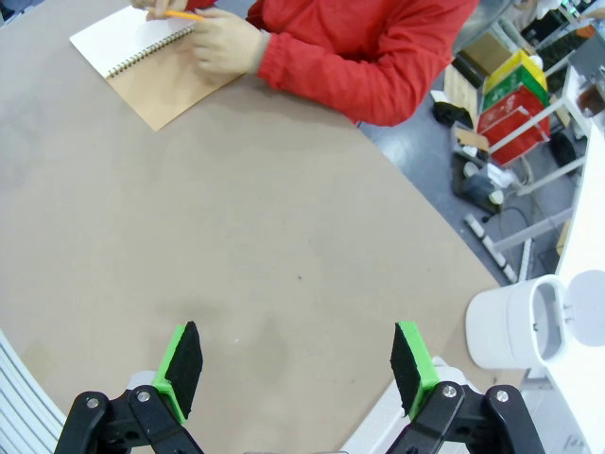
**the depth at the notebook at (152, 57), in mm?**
465 mm

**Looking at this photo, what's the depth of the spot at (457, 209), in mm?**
1748 mm

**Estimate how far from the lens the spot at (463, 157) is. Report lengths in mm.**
1834 mm

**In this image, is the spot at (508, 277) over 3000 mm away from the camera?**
No

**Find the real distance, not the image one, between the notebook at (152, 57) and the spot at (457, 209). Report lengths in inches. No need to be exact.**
66 in

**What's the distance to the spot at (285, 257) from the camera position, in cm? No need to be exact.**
44 cm

